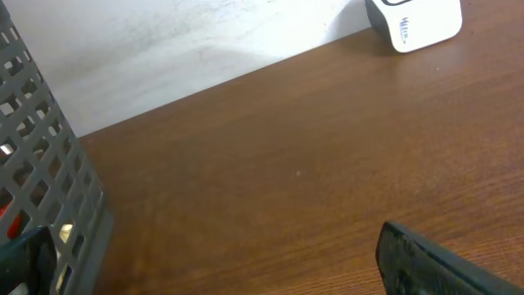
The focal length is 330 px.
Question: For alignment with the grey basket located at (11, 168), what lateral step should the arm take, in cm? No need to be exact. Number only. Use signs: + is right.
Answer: -15

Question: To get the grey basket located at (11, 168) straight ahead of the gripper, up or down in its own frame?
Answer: down

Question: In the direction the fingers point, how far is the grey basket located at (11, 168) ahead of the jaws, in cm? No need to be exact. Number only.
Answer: 13

